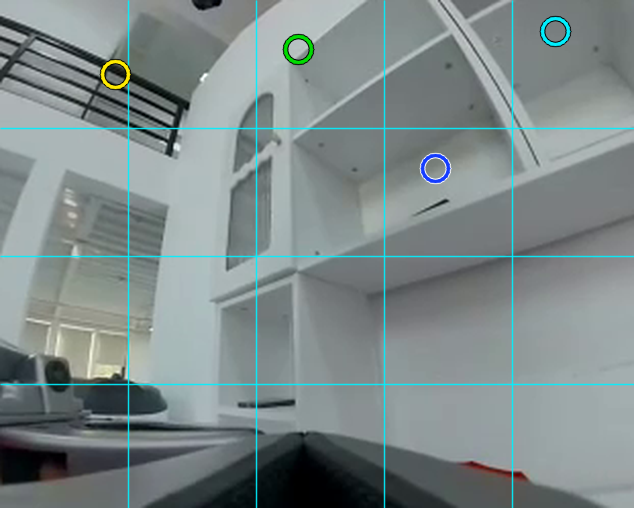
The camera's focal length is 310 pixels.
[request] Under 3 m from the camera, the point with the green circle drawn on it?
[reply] Yep
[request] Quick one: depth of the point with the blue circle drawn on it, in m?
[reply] Roughly 0.66 m from the viewpoint.
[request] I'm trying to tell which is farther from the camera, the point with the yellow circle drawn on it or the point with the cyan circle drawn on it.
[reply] The point with the yellow circle drawn on it sits farther back.
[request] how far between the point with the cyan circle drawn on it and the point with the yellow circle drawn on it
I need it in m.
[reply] 3.12 m
